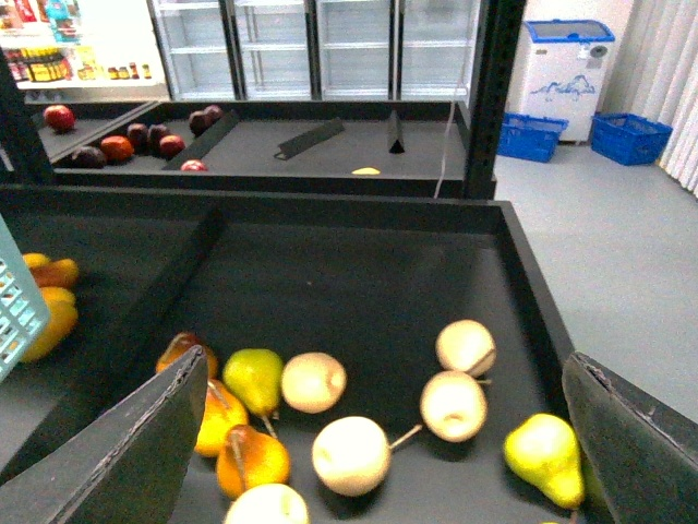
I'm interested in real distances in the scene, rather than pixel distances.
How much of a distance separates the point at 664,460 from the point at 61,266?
907 mm

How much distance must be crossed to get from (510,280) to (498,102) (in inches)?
13.98

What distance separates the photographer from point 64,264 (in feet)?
2.571

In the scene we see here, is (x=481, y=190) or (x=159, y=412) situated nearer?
(x=159, y=412)

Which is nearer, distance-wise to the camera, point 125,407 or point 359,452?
point 125,407

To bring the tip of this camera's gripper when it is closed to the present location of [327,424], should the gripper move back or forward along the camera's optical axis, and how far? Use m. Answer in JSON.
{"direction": "forward", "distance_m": 0.441}

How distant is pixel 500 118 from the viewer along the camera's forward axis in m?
0.871

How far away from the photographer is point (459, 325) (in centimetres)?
60.7

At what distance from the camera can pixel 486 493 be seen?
0.461 m

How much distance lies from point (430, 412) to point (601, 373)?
0.445m

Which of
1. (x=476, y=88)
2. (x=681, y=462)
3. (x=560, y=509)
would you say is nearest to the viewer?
(x=681, y=462)

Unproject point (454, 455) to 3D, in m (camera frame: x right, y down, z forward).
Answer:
(0.123, 0.221, 0.506)

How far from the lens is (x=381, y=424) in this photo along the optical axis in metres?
0.543

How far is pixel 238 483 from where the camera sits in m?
0.429

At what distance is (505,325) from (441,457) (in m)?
0.267

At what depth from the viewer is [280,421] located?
542 millimetres

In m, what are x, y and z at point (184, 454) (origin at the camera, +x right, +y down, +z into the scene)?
(-0.034, 0.038, 0.088)

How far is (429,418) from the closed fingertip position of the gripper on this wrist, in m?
0.442

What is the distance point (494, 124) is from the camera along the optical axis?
0.882 metres

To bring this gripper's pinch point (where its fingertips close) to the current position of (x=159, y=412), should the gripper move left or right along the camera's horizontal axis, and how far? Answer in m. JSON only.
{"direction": "left", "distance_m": 0.042}

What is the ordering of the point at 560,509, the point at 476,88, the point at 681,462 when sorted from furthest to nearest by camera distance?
1. the point at 476,88
2. the point at 560,509
3. the point at 681,462

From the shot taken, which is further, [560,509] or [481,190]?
[481,190]

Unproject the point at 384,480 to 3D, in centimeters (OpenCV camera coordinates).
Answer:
(3.9, 23.8, 48.1)

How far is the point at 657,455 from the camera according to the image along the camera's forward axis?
0.238ft

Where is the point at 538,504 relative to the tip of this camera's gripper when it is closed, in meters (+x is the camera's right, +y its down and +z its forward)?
(0.190, 0.226, 0.350)

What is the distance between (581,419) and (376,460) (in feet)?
1.289

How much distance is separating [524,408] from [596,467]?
0.514 meters
